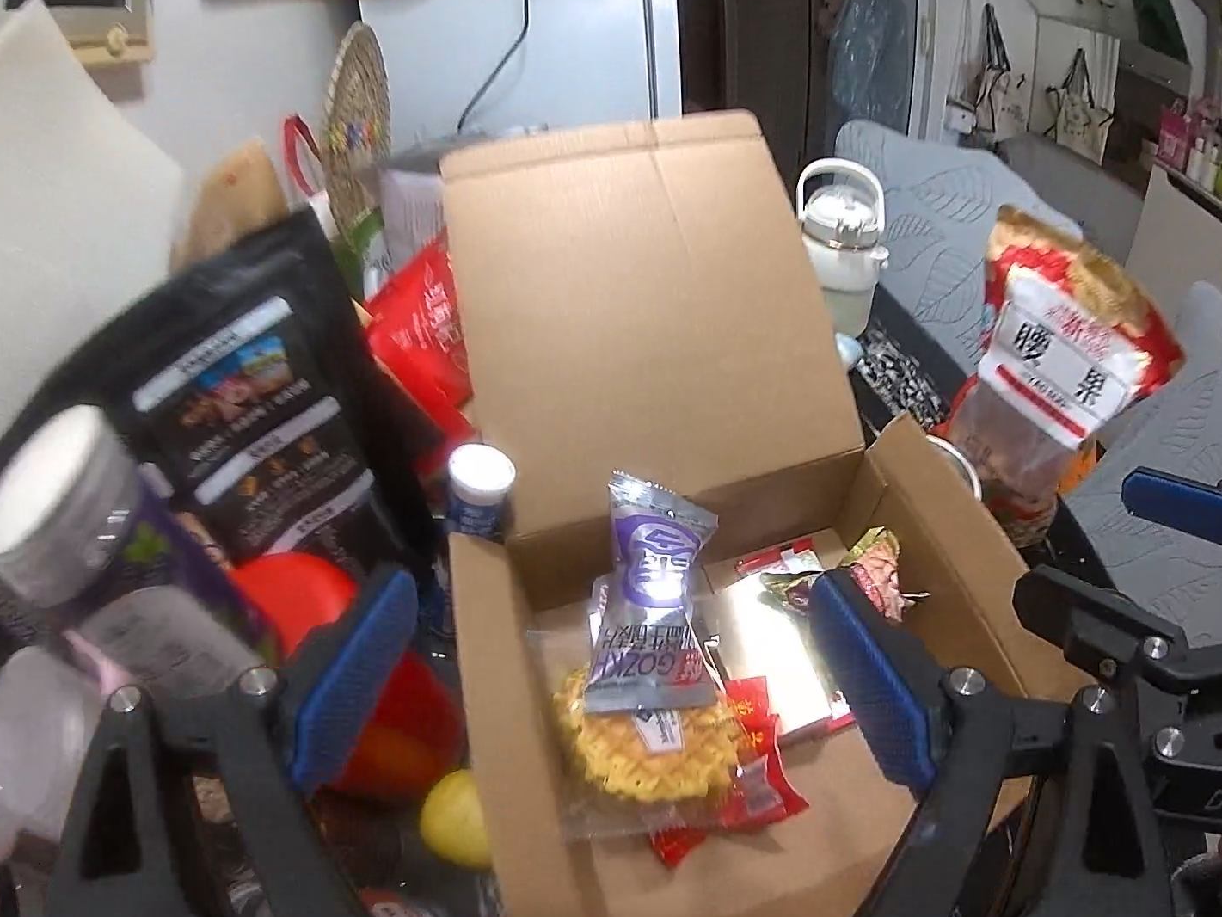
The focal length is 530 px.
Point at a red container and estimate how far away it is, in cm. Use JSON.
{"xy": [301, 599], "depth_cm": 18.6}
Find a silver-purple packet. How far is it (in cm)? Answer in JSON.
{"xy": [653, 573], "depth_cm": 24.3}
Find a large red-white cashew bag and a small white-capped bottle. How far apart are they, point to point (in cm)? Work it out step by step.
Large red-white cashew bag: at (1058, 358), depth ≈ 25.7 cm
Small white-capped bottle: at (482, 500), depth ≈ 25.6 cm
Offset across the image ≈ 37.5 cm
Depth offset = 25.7 − 25.6 = 0.1 cm
Total distance = √(offset across the image² + depth offset²) = √(37.5² + 0.1²) = 37.5 cm
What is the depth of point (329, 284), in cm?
21.7
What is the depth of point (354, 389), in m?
0.241
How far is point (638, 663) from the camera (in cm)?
22.4
